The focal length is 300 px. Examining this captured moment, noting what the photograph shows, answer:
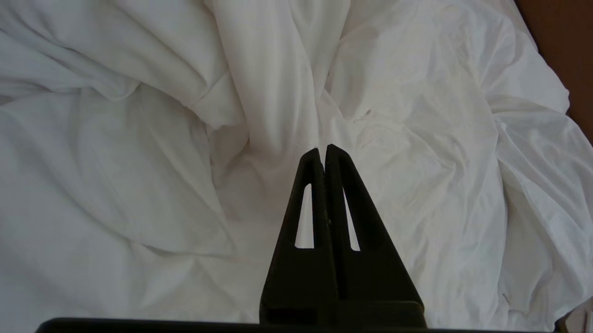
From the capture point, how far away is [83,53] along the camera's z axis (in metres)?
0.15

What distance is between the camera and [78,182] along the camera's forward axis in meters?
0.16

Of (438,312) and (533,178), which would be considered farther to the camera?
(533,178)

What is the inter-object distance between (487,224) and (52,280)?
1.512ft

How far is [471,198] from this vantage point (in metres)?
0.37

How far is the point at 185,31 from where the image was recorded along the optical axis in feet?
0.50

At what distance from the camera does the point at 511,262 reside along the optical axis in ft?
1.39

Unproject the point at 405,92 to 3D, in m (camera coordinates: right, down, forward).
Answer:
(0.122, -0.087, 0.336)

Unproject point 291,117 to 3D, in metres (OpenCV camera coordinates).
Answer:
(-0.003, -0.030, 0.171)

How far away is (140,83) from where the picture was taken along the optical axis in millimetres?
188

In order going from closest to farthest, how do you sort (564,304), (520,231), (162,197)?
(162,197), (564,304), (520,231)

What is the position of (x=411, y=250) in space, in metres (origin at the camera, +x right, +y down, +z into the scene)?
(0.121, 0.085, 0.318)

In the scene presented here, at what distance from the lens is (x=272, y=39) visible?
159 millimetres

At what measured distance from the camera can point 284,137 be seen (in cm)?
17.6

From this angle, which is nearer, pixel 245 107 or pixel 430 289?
pixel 245 107

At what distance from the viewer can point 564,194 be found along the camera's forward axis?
40.7 centimetres

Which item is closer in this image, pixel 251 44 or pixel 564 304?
pixel 251 44

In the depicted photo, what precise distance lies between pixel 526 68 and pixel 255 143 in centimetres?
82.2

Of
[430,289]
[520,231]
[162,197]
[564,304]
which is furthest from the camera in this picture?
[520,231]

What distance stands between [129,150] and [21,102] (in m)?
0.05

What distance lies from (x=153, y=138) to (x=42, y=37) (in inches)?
2.78

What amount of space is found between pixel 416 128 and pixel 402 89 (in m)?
0.05
